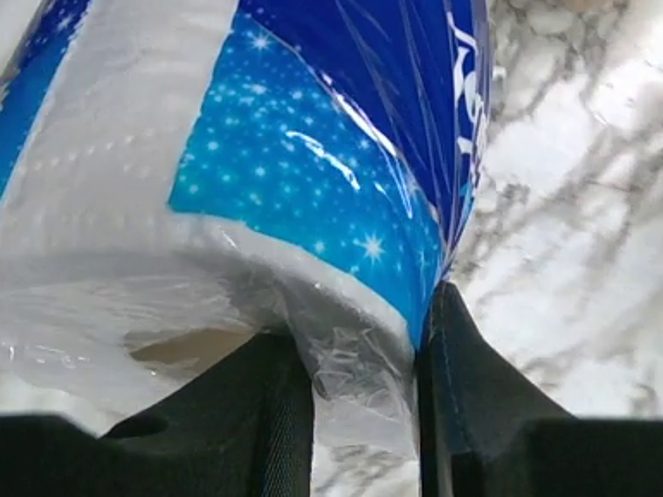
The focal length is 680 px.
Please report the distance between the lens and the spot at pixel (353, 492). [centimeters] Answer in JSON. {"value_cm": 34.3}
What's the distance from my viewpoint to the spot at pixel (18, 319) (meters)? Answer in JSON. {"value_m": 0.116}
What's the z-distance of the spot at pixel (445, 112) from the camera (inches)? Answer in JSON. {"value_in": 4.7}
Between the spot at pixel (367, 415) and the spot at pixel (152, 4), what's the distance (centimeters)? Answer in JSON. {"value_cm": 8.3}
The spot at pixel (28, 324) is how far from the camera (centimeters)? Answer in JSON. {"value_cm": 11.8}
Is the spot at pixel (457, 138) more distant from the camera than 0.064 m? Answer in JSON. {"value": true}
